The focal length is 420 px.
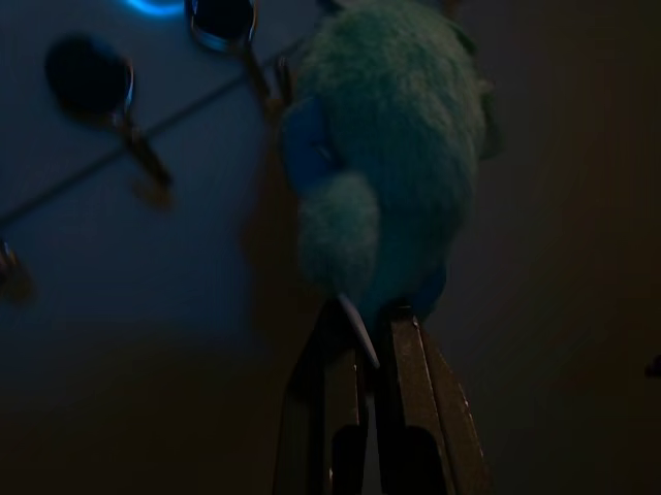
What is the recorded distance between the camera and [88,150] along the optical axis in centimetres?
13.6

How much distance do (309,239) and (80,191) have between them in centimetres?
9.1

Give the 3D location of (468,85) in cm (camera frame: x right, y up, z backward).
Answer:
(3.4, 4.1, -10.7)

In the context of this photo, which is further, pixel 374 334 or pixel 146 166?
pixel 146 166

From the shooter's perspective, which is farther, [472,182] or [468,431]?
[472,182]

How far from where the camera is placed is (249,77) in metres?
0.152

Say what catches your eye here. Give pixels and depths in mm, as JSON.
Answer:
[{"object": "fluffy keychain", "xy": [386, 186], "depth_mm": 95}]

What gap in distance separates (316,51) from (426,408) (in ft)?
0.284

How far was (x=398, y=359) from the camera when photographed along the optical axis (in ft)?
0.254

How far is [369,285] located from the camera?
0.091 metres

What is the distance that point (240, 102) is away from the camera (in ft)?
0.500

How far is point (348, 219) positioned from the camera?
0.296 feet

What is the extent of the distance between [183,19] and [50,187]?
0.070 metres

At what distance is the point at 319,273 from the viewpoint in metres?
0.088

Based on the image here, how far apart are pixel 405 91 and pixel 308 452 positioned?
78 mm

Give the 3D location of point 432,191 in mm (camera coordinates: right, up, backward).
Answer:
(22, 13, -96)

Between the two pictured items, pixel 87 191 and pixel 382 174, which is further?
pixel 87 191

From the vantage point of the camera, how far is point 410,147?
95mm
